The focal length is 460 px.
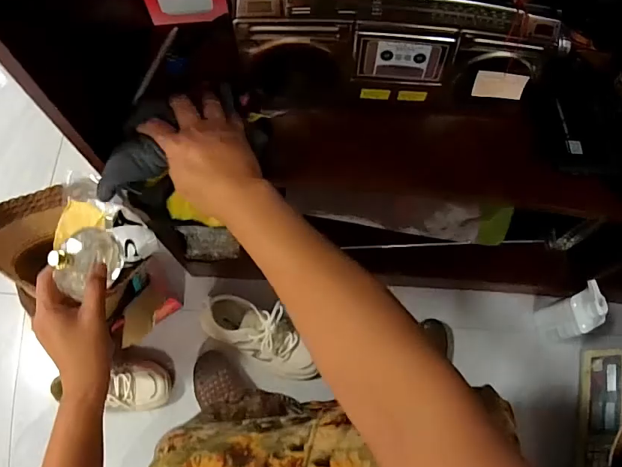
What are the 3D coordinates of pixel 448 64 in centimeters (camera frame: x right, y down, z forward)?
(14.3, -17.1, 43.3)

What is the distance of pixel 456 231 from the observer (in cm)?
73.1

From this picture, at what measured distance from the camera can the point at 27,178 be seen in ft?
3.390

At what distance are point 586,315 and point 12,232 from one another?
103.8 centimetres

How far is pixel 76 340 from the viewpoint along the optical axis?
1.213 feet

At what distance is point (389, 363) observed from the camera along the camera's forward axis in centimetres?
27.1

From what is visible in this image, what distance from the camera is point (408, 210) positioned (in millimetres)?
692

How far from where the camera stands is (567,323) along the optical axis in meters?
0.794

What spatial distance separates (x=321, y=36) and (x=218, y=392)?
660 millimetres

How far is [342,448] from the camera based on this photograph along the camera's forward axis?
378 mm

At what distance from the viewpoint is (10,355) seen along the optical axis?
890 millimetres

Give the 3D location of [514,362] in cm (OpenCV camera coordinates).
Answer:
(45.0, 26.4, 90.6)

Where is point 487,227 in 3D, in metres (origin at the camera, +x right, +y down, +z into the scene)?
(0.291, -0.014, 0.719)

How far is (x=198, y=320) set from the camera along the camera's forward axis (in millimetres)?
906
